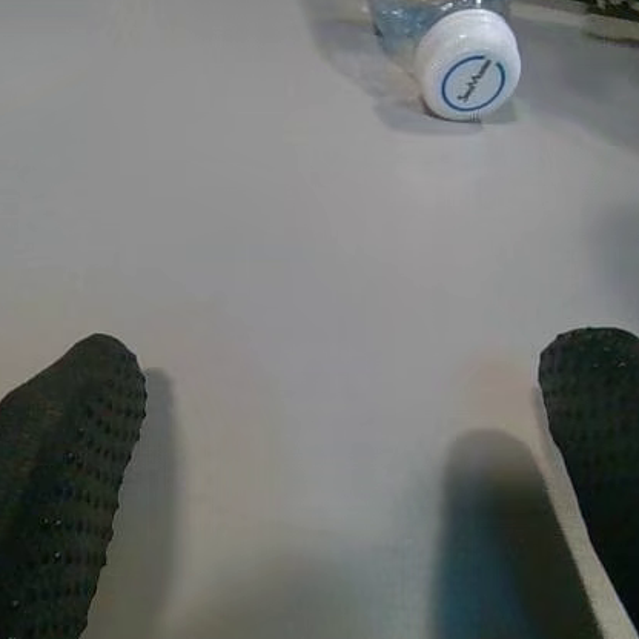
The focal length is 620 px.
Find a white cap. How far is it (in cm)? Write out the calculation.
Pixel: (466, 57)
Endpoints: (450, 14), (485, 114)
Apparent span = sqrt((485 - 450)^2 + (114 - 14)^2) = 106 px
Actual span ≈ 3.2 cm
Depth = focal length * actual span / apparent span = 620 * 3.2 / 106 = 18.7 cm
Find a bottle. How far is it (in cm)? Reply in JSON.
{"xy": [440, 2], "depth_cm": 20.2}
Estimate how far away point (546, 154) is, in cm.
17.9
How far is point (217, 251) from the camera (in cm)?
13.5
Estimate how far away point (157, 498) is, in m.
0.092
